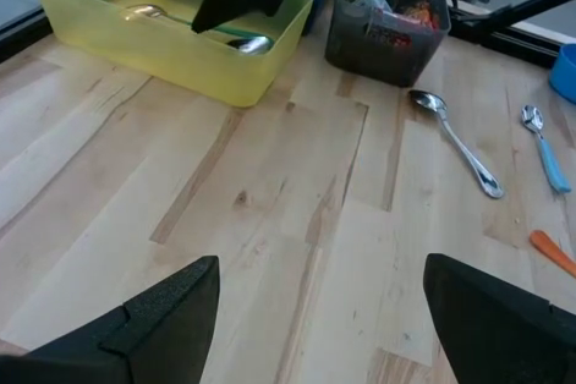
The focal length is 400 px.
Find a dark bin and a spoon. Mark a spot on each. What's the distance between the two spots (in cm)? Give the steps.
Dark bin: pixel (389, 62), depth ~ 48.3 cm
Spoon: pixel (427, 99), depth ~ 47.5 cm
Difference in the image plane ~ 6.4 cm
Depth difference = 48.3 - 47.5 = 0.8 cm
Straight-line distance = sqrt(difference in the image plane**2 + depth difference**2) = sqrt(6.4**2 + 0.8**2) = 6.4 cm
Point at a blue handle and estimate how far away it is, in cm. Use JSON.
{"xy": [558, 180], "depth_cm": 42.3}
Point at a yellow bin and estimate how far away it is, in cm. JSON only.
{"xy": [153, 44], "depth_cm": 38.6}
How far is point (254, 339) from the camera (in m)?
0.259
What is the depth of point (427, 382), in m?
0.262
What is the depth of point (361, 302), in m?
0.291
